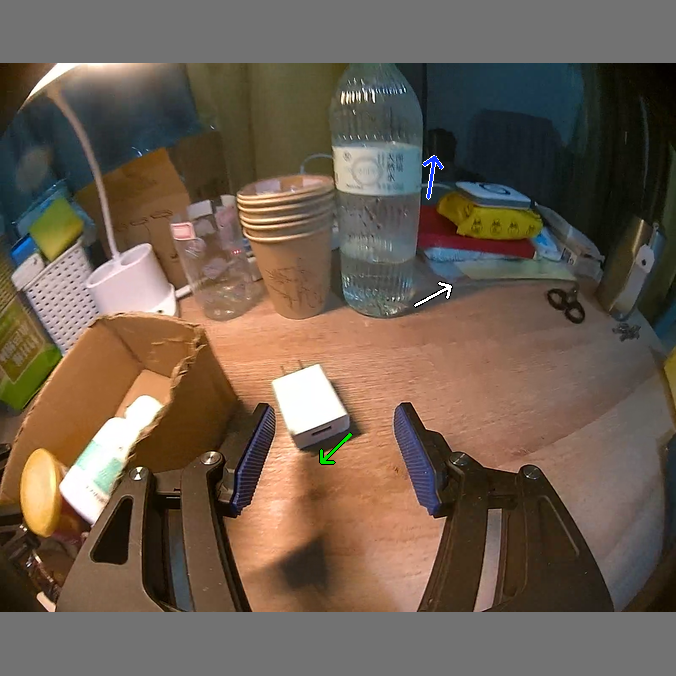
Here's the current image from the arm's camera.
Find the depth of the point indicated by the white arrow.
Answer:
approx. 0.248 m
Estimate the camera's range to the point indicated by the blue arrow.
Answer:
approx. 0.325 m
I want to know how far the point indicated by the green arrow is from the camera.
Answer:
approx. 0.138 m
